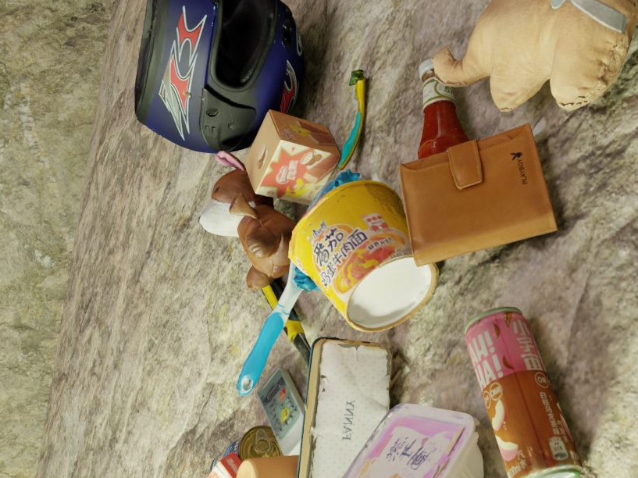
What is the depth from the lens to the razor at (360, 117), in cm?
93.9
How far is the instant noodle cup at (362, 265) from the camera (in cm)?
76.3
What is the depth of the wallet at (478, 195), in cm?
65.6
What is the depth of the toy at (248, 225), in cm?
103.0
